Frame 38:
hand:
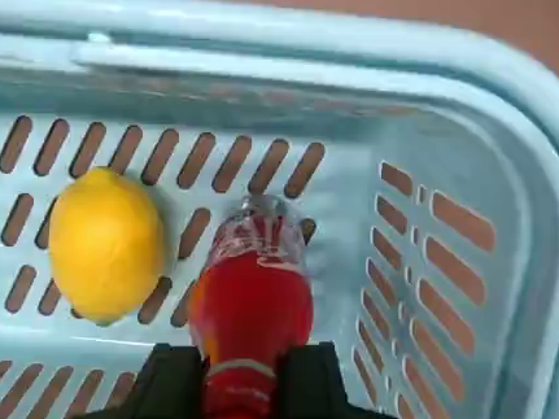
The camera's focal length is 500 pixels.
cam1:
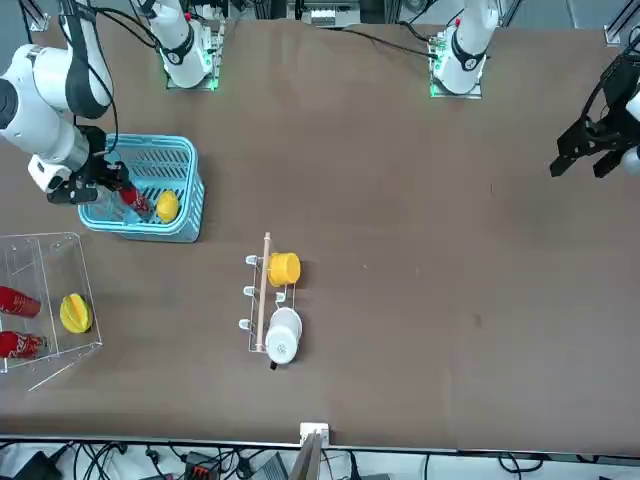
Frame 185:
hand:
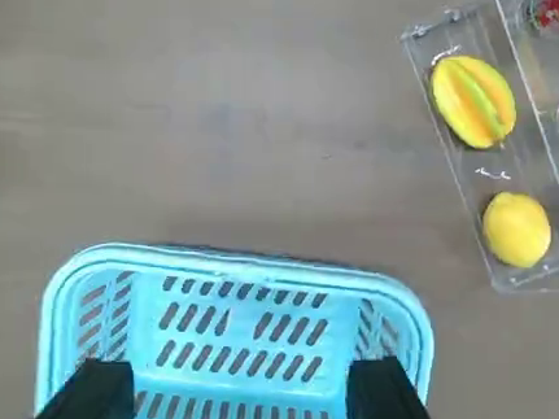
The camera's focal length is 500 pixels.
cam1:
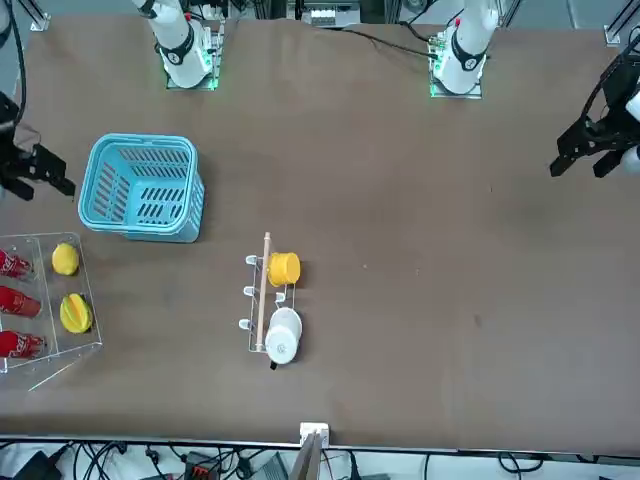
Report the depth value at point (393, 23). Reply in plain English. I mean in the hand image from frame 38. 117 millimetres from the camera.
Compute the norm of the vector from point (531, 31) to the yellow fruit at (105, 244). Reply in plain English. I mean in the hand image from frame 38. Estimated: 262 millimetres.
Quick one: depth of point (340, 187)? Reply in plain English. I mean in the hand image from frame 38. I'd say 305 millimetres.
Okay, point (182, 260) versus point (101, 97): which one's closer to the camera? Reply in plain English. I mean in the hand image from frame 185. Point (182, 260) is closer to the camera.
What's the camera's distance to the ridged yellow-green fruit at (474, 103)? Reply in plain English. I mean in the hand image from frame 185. Roughly 502 millimetres from the viewpoint.
